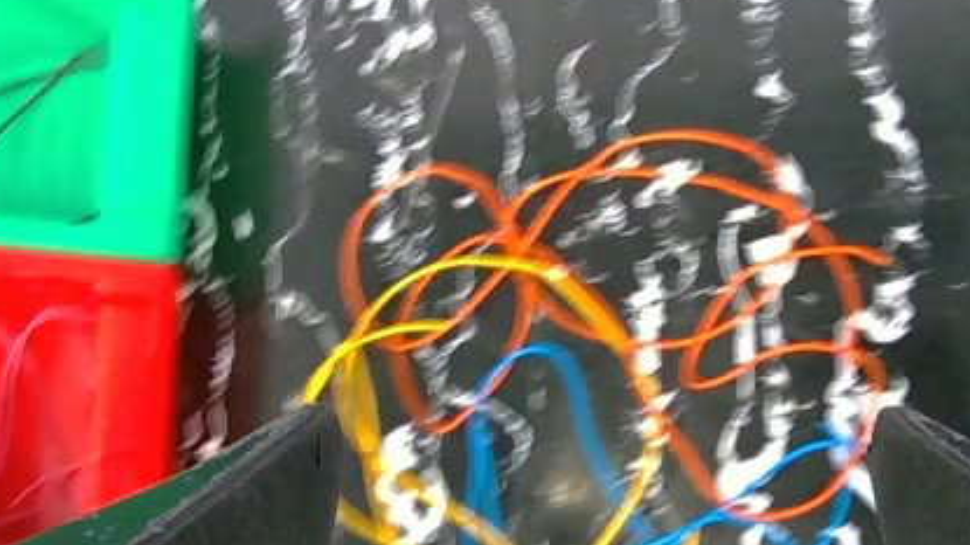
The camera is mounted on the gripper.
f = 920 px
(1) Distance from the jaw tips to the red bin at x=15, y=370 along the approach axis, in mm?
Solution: Something like 160 mm.
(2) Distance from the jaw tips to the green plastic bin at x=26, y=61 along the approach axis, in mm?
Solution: Something like 279 mm.
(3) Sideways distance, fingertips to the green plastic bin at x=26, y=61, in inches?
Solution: 10.6 in left, more or less.
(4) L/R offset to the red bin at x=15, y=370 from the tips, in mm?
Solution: From here, 265 mm left.
